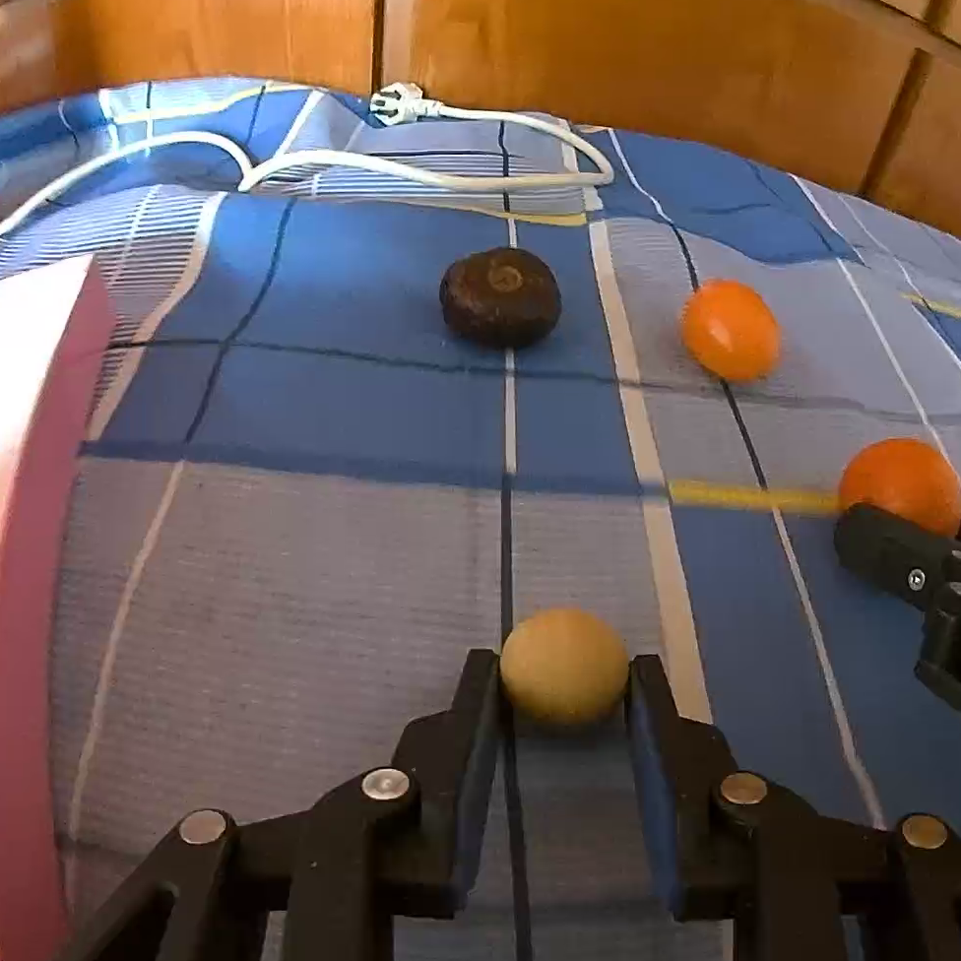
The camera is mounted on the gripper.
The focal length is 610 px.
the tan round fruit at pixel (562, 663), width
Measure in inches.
approximately 1.0in
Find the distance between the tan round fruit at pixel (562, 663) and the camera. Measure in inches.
approximately 4.3in
